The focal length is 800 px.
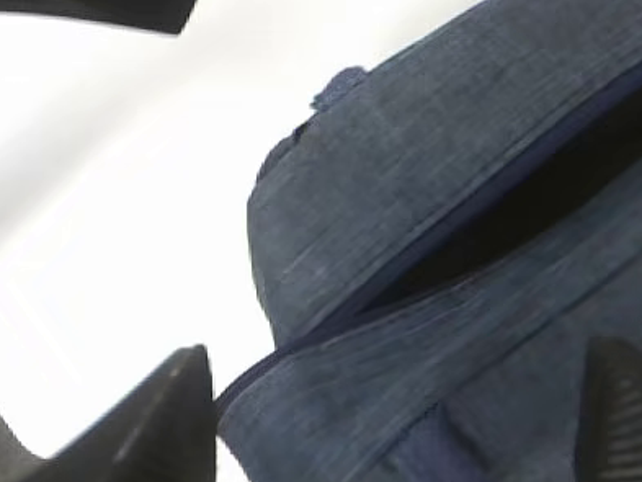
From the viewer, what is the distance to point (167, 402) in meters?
0.10

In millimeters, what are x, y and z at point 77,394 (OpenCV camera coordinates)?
(-136, 87, 473)

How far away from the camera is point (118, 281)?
0.49 meters

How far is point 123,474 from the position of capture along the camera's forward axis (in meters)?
0.09

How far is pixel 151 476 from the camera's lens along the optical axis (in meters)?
0.10

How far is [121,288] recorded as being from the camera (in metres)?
0.49

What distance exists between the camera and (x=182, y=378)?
0.11 m

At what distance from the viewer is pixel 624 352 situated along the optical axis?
4.27 inches

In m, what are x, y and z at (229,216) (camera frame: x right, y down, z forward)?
(-0.054, -0.015, 0.481)

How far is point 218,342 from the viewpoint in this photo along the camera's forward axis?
44.5 cm

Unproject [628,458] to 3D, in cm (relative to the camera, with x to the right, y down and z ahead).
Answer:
(3.8, 2.7, 9.6)

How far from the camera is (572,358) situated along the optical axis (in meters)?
0.20
